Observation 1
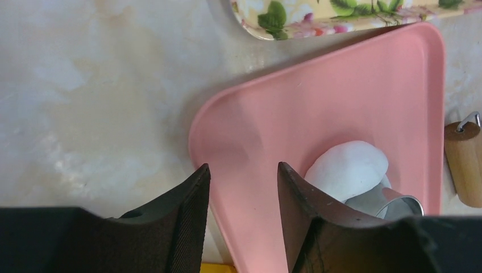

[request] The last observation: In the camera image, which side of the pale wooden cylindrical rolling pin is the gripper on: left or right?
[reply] left
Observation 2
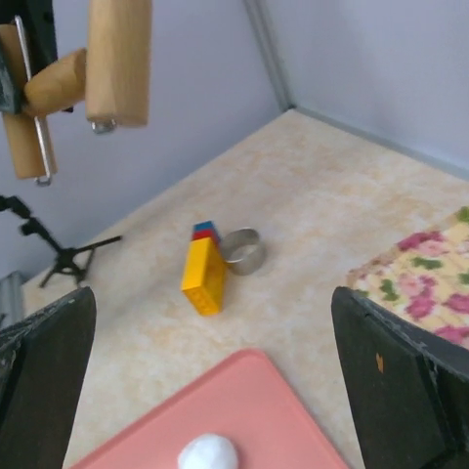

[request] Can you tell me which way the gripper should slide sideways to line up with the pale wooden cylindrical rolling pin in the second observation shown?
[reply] left
